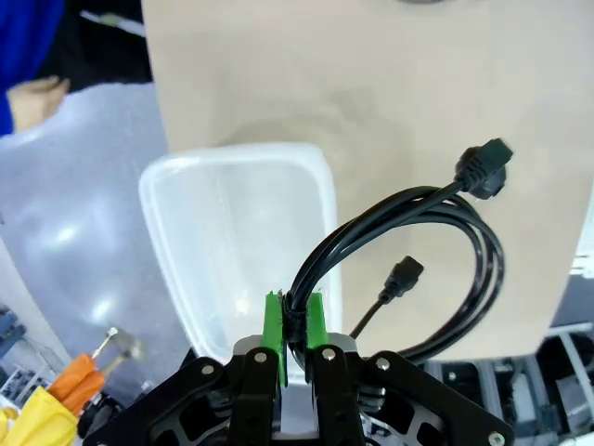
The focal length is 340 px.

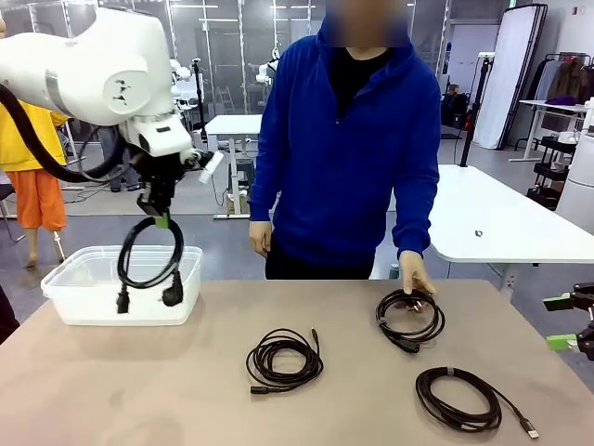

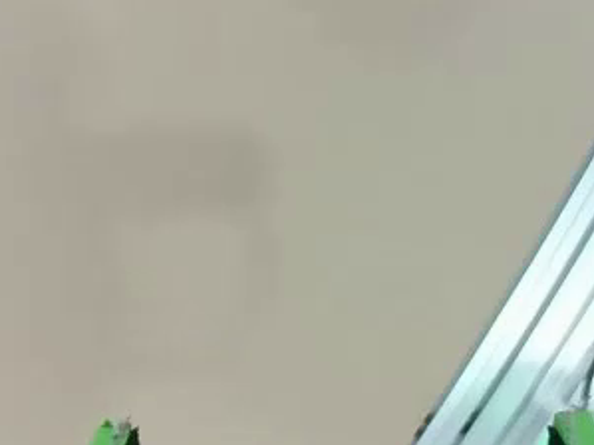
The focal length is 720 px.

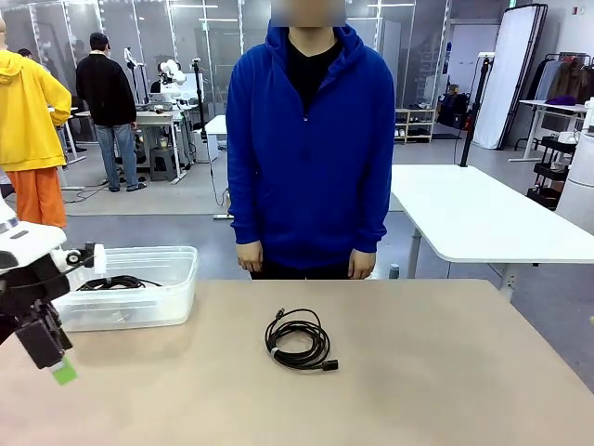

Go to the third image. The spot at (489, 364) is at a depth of 48 centimeters.
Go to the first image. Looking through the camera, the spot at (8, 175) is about 181 centimeters away.
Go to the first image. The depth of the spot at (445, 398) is 8 centimeters.
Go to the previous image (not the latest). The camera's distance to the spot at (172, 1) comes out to 28 centimeters.
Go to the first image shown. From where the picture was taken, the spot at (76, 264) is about 205 centimeters away.
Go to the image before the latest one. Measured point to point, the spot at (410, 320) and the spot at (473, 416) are 21 centimeters apart.
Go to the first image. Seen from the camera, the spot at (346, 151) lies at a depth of 39 centimeters.
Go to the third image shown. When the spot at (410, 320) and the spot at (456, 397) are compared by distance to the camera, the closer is the spot at (410, 320).
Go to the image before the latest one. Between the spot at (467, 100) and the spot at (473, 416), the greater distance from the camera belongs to the spot at (473, 416).
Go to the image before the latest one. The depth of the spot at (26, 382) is 30 centimeters.
